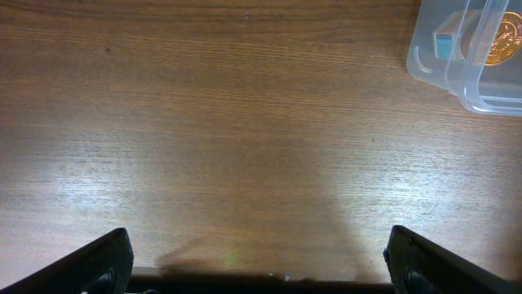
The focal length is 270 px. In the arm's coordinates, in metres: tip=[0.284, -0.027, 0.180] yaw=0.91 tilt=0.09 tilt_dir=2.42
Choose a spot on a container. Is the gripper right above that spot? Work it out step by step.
Container: pixel (465, 57)
Spot straight below the gripper: (260, 113)
Error right in the image ≈ 0.128 m
Error up in the image ≈ 0.062 m
Image right, in the arm's axes = (cos(yaw), sin(yaw)) = (cos(0.91), sin(0.91)) = (0.614, 0.790)
Image up, in the arm's axes = (-sin(yaw), cos(yaw)) = (-0.790, 0.614)
Move = error right × image right + error up × image up = 0.128 × (0.614, 0.790) + 0.062 × (-0.790, 0.614) = (0.030, 0.139) m
New position = tip + move = (0.284, -0.027) + (0.030, 0.139) = (0.314, 0.112) m
Length of the move = √(0.030² + 0.139²) = 0.142 m
Lined up (within 0.02 m)? 0.142 ≥ 0.02, so no
